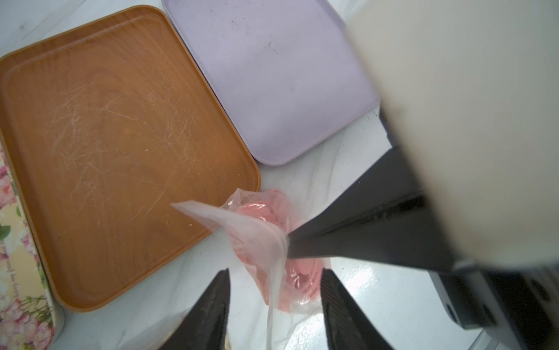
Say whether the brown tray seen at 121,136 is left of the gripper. Yes
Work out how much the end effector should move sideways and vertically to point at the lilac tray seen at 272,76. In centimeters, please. Left by 0.6 cm, then up by 7.4 cm
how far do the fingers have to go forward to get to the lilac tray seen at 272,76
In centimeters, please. 23.4 cm
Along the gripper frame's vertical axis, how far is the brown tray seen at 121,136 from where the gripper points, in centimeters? Up by 1.6 cm
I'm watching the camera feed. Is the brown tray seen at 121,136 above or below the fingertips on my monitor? Above
